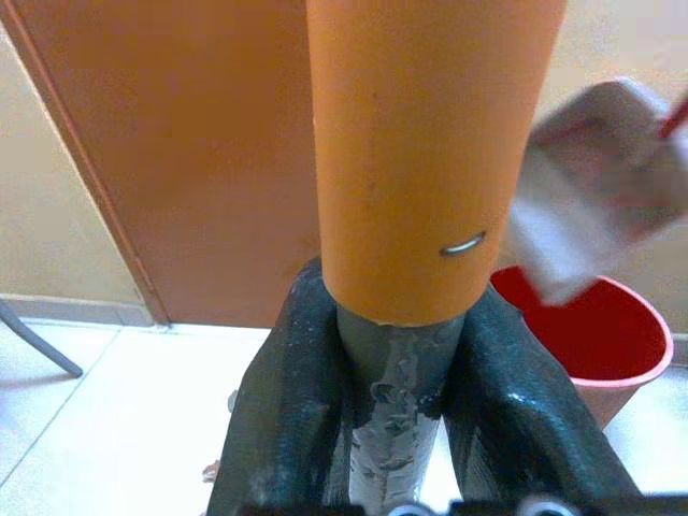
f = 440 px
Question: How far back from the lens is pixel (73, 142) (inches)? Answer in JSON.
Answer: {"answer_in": 33.1}

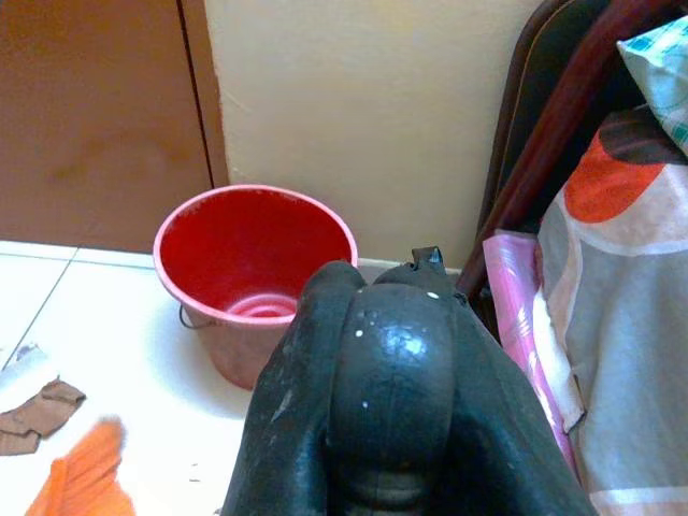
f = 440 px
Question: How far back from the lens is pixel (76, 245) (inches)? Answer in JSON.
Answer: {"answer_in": 36.6}

